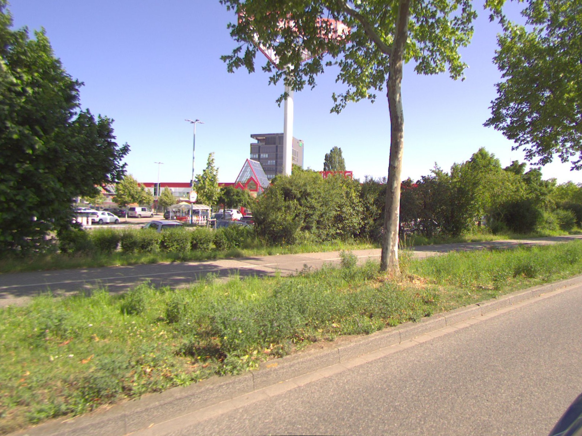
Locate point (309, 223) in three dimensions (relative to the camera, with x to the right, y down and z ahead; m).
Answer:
(0.75, 0.19, 14.22)

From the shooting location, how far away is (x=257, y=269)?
909 centimetres

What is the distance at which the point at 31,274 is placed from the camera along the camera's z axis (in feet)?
27.1

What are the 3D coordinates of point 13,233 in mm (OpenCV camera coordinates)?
(-6868, 374, 9197)

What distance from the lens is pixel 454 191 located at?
21.6m

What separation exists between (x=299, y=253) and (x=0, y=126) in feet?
29.8

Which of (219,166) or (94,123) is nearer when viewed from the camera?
(94,123)

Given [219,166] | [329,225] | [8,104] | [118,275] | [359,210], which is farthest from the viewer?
[219,166]

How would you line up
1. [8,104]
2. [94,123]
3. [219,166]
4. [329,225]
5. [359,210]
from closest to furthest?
[8,104] < [94,123] < [329,225] < [359,210] < [219,166]

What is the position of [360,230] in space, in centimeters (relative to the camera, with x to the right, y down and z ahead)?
(345, 62, 1772)

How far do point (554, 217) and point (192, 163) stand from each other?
1545 inches

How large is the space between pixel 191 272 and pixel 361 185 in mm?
11144

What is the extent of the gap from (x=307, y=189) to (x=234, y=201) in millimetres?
27139

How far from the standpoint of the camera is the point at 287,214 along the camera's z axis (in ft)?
44.8

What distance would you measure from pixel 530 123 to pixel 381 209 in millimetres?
8793

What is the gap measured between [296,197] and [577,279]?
374 inches

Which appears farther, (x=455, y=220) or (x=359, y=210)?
(x=455, y=220)

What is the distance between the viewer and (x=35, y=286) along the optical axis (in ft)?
22.5

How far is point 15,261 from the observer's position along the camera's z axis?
8.85 m

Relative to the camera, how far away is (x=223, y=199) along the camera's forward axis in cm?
4063

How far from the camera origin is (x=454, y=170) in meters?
22.8

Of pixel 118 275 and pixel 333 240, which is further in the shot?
pixel 333 240

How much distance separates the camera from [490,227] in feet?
89.9
